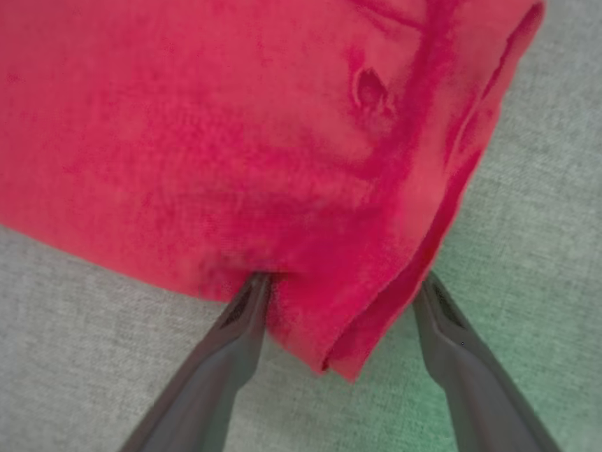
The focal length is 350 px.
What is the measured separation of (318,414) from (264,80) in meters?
0.09

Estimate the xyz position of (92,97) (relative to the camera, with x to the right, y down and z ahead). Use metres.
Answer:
(-0.056, -0.035, 0.096)

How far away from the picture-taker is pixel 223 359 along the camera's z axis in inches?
2.84

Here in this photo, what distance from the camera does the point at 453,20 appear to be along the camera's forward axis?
80 mm

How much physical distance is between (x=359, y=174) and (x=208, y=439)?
0.07 metres

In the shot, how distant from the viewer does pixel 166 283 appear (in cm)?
9.9

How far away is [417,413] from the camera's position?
97 mm

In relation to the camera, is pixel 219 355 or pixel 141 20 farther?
pixel 141 20

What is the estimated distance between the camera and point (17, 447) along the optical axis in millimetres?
112

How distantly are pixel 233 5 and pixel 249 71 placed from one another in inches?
0.72

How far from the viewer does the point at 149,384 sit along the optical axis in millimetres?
104

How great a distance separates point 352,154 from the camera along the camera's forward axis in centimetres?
8.8

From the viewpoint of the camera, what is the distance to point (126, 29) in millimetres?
94

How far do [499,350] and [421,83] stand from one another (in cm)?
7.7

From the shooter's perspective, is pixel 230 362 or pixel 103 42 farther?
pixel 103 42

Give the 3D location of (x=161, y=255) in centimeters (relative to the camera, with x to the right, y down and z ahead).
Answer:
(-3.7, 0.8, 9.7)

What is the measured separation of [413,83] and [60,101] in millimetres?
94

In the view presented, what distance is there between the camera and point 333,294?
85mm

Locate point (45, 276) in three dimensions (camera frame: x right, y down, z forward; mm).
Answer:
(-73, 14, 105)

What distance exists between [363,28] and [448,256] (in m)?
0.07
